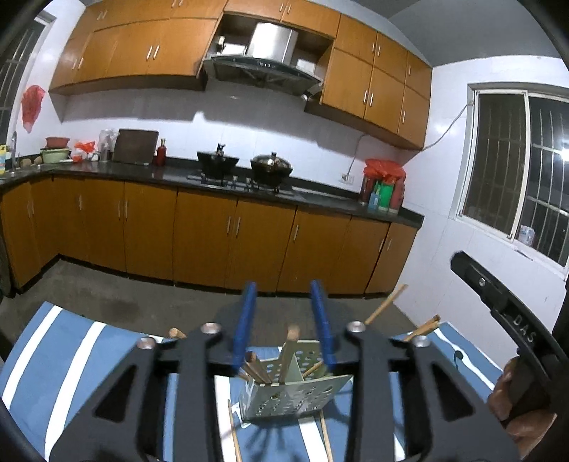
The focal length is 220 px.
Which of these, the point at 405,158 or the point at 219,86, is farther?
the point at 405,158

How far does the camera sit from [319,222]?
147.1 centimetres

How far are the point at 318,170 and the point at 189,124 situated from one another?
1.212 metres

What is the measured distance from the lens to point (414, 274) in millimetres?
1681

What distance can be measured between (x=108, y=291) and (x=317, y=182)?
193.0 cm

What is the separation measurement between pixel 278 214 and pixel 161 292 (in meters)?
0.975

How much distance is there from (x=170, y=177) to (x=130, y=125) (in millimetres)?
859

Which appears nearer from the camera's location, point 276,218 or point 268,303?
point 276,218

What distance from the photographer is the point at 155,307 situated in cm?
116.2

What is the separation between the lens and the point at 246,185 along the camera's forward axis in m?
1.412

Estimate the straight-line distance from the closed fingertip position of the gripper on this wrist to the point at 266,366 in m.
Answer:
0.192

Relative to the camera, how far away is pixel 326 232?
1.510 meters

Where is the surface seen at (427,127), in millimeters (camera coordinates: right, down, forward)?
(1383, -998, 1605)

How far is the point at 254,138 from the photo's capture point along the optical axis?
171.4 centimetres

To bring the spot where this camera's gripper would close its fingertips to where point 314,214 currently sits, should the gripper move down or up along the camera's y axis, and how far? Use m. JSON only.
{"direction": "up", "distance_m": 0.143}

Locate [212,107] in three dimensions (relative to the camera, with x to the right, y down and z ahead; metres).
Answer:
(-0.587, -1.019, 1.549)

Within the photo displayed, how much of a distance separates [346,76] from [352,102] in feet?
0.727

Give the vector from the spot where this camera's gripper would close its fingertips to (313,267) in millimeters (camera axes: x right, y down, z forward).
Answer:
(220, 233, 1456)

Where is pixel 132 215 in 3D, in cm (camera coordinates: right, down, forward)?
(-97.2, -10.0, 116.5)

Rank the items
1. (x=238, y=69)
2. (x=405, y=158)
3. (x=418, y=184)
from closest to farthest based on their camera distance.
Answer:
1. (x=238, y=69)
2. (x=418, y=184)
3. (x=405, y=158)

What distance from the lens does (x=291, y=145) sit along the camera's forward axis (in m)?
1.802

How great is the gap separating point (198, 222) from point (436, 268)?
5.938ft

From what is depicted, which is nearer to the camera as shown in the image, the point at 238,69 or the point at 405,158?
the point at 238,69

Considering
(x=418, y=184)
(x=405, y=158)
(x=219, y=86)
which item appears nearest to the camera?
(x=219, y=86)

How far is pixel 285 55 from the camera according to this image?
125.3 centimetres

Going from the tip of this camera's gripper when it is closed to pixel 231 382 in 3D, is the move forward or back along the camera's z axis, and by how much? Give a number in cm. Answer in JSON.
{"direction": "forward", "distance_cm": 16.9}

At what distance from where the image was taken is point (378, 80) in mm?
1384
